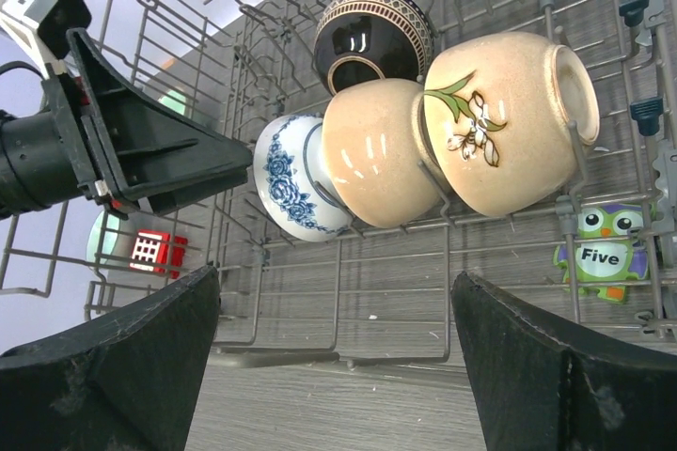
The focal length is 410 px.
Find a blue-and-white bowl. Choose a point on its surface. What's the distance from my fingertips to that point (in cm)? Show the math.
Where the fingertips would meet: pixel (334, 280), depth ≈ 14.9 cm
Blue-and-white bowl: pixel (288, 157), depth ≈ 32.0 cm
Ahead = object depth - fingertip depth = 32.0 - 14.9 = 17.1 cm
Right of the fingertips ≈ -4.0 cm
Down from the fingertips ≈ -7.6 cm
Total distance = sqrt(ahead^2 + right^2 + down^2) = sqrt(17.1^2 + (-4.0)^2 + (-7.6)^2) = 19.1 cm
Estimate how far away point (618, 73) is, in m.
0.291
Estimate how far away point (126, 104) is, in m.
0.250
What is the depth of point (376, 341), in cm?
37.9
